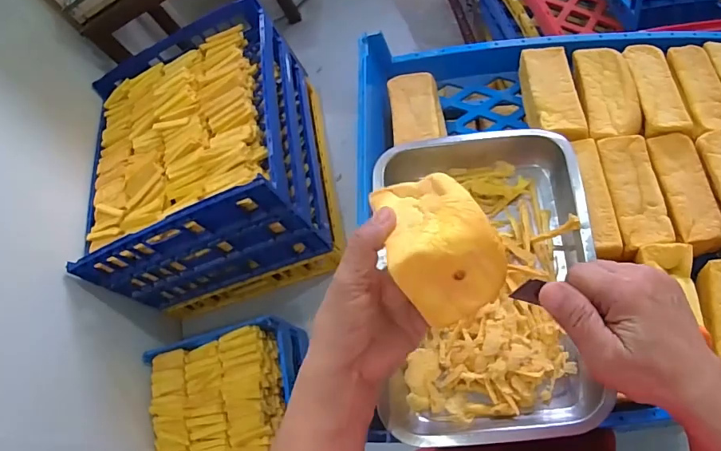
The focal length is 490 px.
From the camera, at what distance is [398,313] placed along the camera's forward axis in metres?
0.367

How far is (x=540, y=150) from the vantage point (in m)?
0.500

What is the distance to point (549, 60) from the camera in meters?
0.560

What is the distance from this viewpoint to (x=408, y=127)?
569 millimetres

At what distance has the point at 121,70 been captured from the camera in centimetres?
150.2

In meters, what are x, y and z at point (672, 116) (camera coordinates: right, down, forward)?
(0.357, -0.143, 0.482)

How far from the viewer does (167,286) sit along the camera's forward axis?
1.420 m

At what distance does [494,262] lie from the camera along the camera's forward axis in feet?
0.975

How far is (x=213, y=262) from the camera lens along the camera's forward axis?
1371mm

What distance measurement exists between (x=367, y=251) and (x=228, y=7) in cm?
135.4

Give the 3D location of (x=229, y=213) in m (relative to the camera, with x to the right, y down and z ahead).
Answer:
(-0.314, -0.035, 1.157)

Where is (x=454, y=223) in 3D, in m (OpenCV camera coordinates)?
(0.057, -0.002, 0.295)

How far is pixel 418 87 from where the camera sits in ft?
1.955
